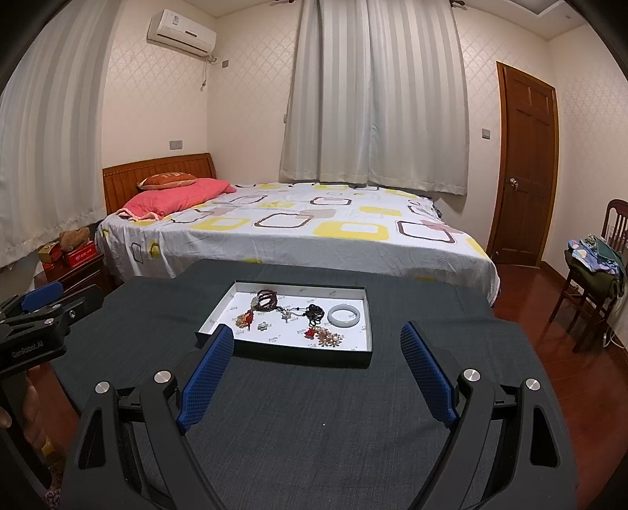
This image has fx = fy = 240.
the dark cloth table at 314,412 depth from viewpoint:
0.30 m
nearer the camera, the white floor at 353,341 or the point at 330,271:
the white floor at 353,341
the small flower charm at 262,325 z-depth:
0.48 m
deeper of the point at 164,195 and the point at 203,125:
the point at 203,125
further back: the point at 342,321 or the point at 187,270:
the point at 187,270
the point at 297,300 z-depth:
0.56 m
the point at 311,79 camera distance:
1.67 m
